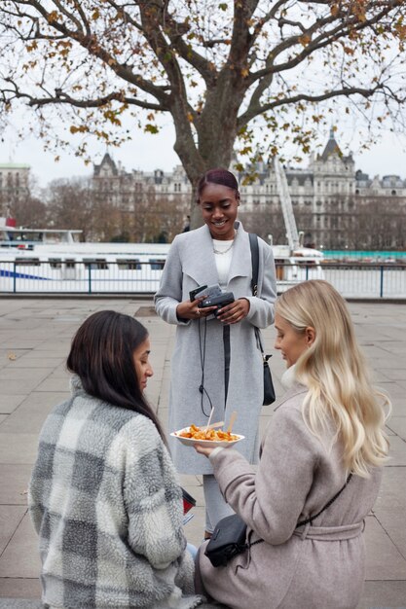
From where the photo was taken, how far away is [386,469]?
17.6 ft

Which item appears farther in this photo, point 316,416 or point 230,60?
point 230,60

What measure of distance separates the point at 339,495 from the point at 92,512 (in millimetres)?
698

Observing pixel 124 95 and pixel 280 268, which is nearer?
pixel 124 95

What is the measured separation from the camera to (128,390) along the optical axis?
89.7 inches

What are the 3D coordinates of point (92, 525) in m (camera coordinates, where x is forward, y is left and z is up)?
(2.23, 0.31, -0.62)

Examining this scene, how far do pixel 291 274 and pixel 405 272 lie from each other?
4107 millimetres

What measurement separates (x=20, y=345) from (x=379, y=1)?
345 inches

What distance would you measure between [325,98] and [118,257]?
12071 millimetres

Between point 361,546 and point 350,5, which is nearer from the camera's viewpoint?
point 361,546

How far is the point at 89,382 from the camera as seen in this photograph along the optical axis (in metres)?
2.26

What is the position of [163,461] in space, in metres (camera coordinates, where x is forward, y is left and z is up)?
(2.23, 0.11, -0.44)

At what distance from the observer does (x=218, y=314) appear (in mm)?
3381

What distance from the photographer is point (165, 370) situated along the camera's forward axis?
9.64 m

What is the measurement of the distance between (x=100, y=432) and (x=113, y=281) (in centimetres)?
2237

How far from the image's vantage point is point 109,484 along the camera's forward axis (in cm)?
218

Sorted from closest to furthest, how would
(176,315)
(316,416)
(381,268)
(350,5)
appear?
(316,416), (176,315), (350,5), (381,268)

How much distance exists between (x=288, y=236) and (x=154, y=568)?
41947 mm

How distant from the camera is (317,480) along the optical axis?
221 cm

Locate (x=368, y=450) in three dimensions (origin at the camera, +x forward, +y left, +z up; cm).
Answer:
(224, -47, -41)

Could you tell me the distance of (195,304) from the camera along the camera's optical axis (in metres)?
3.41

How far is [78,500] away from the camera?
222cm

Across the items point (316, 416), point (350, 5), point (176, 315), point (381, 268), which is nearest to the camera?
point (316, 416)
